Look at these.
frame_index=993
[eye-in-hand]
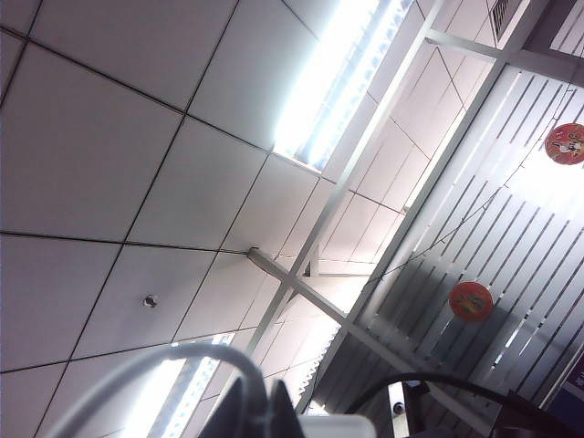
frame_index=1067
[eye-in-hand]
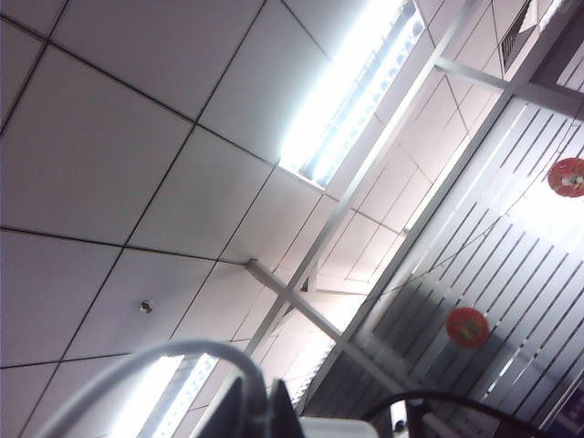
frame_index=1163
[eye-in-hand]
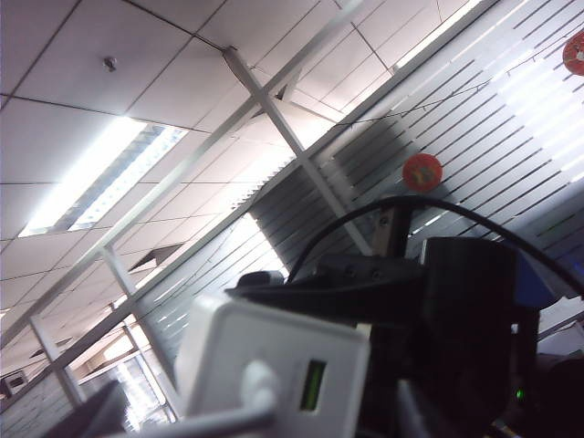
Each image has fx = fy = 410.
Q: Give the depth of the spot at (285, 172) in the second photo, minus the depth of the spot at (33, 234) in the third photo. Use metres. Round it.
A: -0.4 metres
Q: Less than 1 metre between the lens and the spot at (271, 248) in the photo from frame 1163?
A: nope
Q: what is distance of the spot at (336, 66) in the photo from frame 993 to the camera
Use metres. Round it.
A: 2.0 metres
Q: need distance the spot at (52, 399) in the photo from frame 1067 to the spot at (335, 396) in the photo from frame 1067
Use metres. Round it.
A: 1.2 metres
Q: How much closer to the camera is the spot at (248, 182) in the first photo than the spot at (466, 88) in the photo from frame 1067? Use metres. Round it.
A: 1.1 metres
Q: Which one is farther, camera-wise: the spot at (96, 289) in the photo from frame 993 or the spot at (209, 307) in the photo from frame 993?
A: the spot at (209, 307) in the photo from frame 993
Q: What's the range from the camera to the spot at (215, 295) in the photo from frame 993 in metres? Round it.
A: 2.2 metres
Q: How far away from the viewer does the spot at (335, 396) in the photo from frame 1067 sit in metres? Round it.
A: 1.9 metres
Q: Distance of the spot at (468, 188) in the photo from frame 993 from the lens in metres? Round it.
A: 1.8 metres
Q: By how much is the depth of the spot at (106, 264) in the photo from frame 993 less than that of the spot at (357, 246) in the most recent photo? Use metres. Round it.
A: 0.3 metres
